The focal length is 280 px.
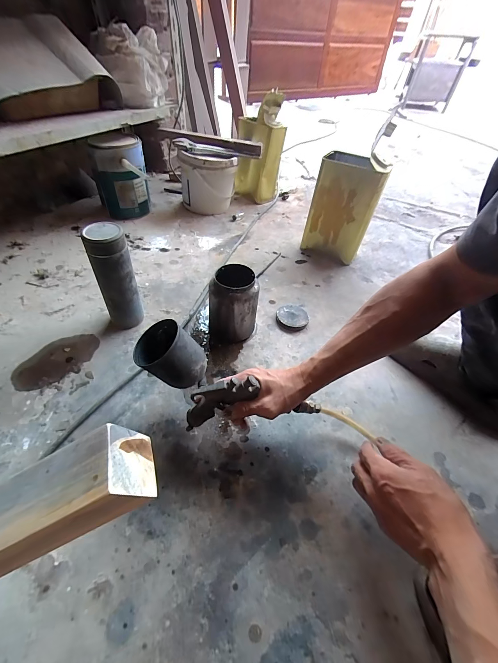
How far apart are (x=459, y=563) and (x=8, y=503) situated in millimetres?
323

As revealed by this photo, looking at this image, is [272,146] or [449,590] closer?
[449,590]

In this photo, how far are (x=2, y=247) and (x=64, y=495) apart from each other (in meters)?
0.938

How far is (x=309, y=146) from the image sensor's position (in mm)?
1878

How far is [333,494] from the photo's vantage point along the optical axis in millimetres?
425

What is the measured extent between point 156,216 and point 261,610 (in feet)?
3.308

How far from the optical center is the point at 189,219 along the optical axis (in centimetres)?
97.2

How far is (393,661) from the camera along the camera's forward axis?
1.049 ft

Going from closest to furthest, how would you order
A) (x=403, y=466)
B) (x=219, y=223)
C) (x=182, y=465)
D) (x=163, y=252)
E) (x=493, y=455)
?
(x=403, y=466) → (x=182, y=465) → (x=493, y=455) → (x=163, y=252) → (x=219, y=223)

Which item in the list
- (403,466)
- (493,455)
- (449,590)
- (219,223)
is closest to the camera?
(449,590)

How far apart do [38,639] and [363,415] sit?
0.516 m

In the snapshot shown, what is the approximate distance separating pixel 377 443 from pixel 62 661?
16.40 inches

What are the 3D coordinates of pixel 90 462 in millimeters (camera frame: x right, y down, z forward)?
(-91, 74, 155)

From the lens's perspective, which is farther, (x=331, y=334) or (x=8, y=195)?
(x=8, y=195)

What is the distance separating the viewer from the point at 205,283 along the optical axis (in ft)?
2.387

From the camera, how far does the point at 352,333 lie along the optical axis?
0.395 m

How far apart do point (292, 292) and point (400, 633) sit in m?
0.612

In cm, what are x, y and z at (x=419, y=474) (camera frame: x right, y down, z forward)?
(17.2, 14.4, 29.7)

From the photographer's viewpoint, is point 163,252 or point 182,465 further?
point 163,252

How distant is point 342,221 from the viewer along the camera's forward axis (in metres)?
0.785

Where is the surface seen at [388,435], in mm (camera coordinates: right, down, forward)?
(237, 178, 498)

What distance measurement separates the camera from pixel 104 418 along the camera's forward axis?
1.505 ft

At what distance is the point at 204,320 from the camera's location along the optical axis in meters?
0.635
